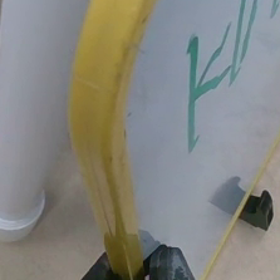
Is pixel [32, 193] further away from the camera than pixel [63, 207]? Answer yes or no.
No

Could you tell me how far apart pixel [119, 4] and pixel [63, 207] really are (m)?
~0.262 m

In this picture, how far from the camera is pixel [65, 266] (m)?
~0.313 m

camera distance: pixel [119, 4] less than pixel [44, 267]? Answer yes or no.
Yes

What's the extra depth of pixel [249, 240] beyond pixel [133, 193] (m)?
~0.246 m

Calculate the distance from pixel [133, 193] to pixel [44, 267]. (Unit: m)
~0.220 m

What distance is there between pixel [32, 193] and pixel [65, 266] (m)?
~0.081 m

